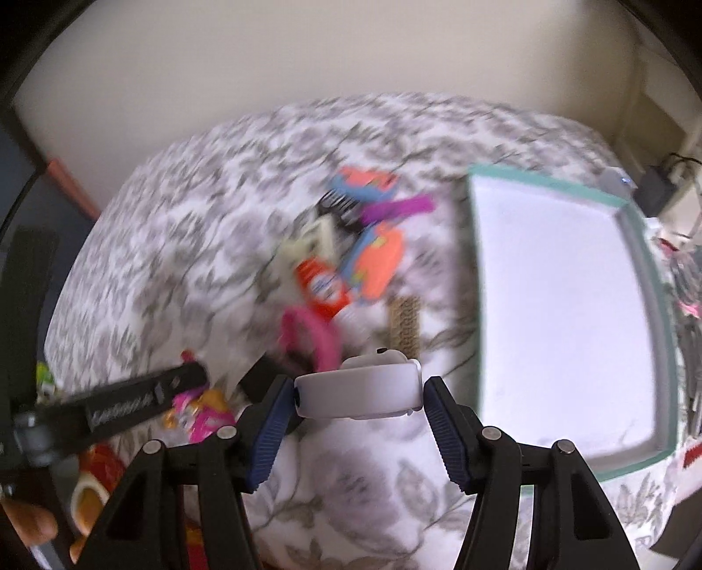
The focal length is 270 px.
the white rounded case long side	2 inches
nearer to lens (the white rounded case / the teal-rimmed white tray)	the white rounded case
